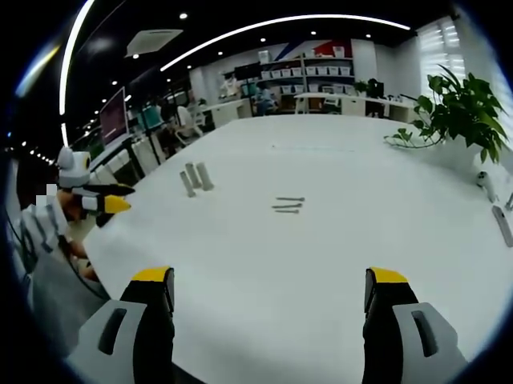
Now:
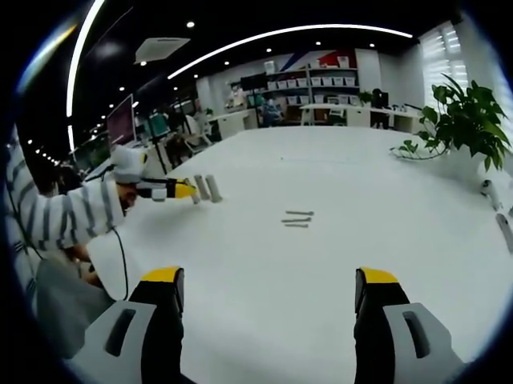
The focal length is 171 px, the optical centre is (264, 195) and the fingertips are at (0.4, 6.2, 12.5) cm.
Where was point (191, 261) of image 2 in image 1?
[183, 250]
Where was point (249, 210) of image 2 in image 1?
[240, 196]
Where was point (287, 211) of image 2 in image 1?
[277, 197]
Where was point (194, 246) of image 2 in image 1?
[186, 234]
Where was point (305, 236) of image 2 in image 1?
[296, 222]
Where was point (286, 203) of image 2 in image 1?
[277, 190]
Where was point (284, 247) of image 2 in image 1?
[274, 233]
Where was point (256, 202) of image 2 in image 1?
[247, 189]
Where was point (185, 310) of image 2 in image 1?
[175, 310]
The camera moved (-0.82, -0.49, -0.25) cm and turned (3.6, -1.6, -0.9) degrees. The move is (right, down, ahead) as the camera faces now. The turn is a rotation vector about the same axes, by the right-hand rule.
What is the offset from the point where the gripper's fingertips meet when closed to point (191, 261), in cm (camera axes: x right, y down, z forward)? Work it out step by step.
Same point in image 1: (183, 250)
Lens distortion: too large to triangulate
Estimated depth: about 24.8 cm
Right of the camera: about -11.9 cm
Down from the camera: about 10.8 cm
From the fingertips = (right, down, depth) - fingertips = (-11.9, 10.8, 24.8) - (0.4, 6.2, 12.5) = (-12.3, 4.6, 12.3) cm
Is that point where the fingertips would close? no
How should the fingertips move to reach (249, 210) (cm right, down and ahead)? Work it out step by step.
Same point in image 1: (240, 196)
Lens distortion: small
Corrected for the turn = (240, 196) rotated by (-3.6, 1.6, 0.9) degrees = (245, 206)
Parallax in x = 245 - 249 = -4 px, too small to triangulate
Estimated depth: about 34.6 cm
Right of the camera = (x - centre x) * depth / focal length = (249 - 264) * 34.6 / 171 = -3.0 cm
Down from the camera = (y - centre y) * depth / focal length = (210 - 195) * 34.6 / 171 = 3.0 cm
From the fingertips = (right, down, depth) - fingertips = (-3.0, 3.0, 34.6) - (0.4, 6.2, 12.5) = (-3.4, -3.2, 22.1) cm
Is that point where the fingertips would close? no
